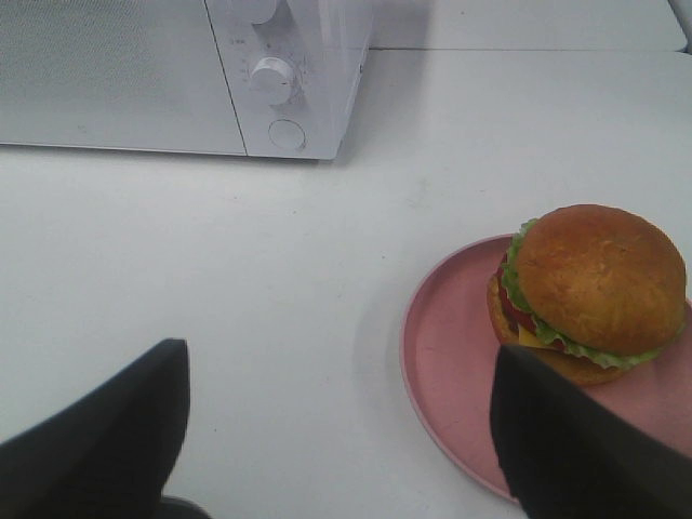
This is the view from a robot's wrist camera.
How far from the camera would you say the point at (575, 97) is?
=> 591 mm
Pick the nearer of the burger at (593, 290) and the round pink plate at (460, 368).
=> the burger
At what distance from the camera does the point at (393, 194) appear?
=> 516 mm
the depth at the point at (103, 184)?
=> 562 mm
